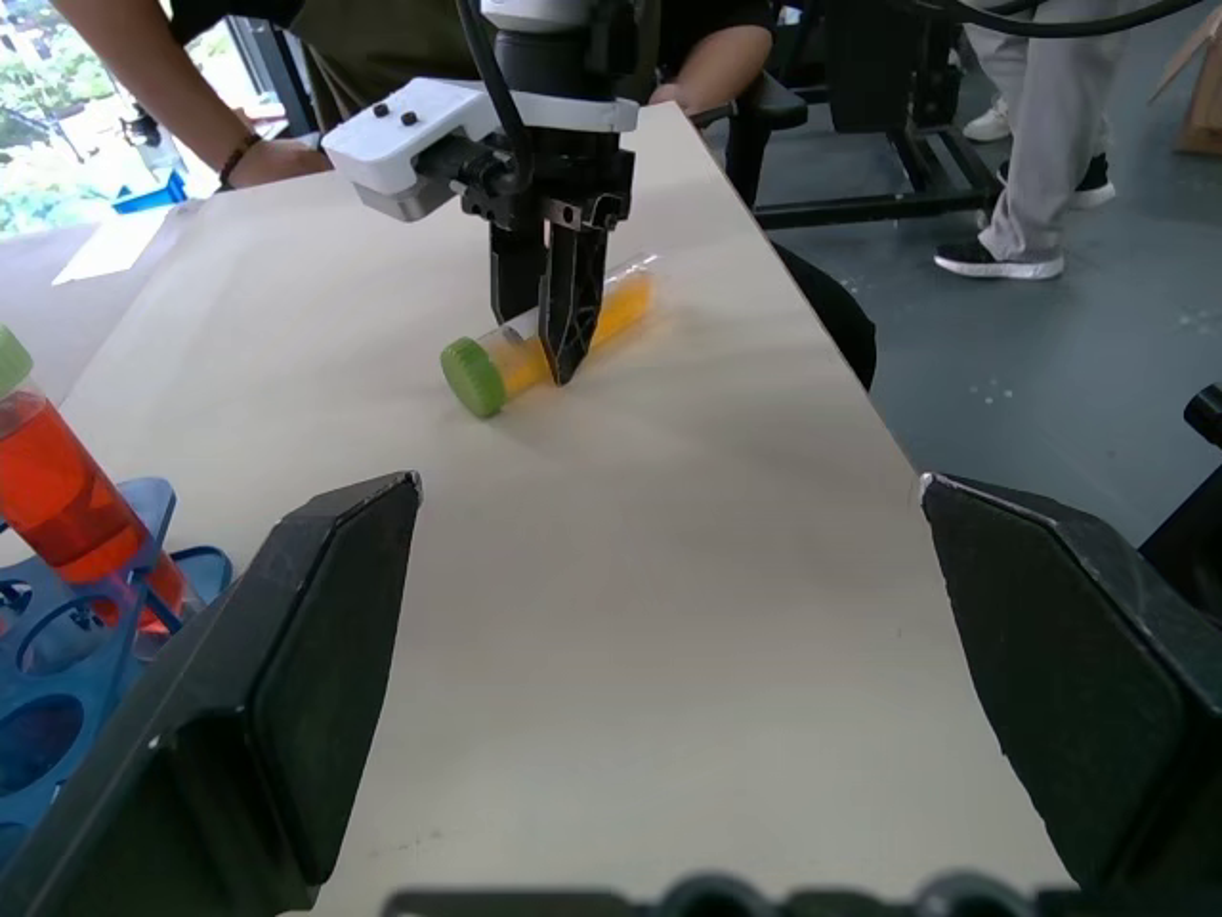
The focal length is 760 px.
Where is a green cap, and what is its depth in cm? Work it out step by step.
Position in the image: (468, 367)
Edges: (452, 345), (496, 412)
Span in the image = sqrt((496 - 452)^2 + (412 - 345)^2) = 80 px
Real span: about 3.6 cm
Distance from the camera = focal length * real span / span in the image = 760 * 3.6 / 80 = 34.2 cm
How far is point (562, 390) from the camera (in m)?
0.36
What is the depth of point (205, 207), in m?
0.70
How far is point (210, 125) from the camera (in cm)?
77.6
